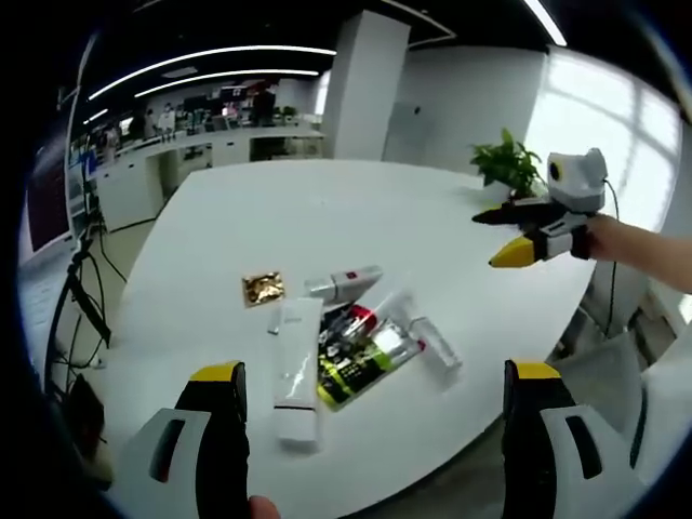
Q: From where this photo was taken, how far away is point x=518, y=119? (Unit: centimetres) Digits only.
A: 161.1
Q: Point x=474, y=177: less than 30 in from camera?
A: nope
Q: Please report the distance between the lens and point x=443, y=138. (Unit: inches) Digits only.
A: 97.5
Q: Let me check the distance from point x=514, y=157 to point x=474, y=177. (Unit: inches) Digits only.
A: 29.2
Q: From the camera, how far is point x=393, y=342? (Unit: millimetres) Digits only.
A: 287
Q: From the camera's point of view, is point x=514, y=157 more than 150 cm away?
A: nope
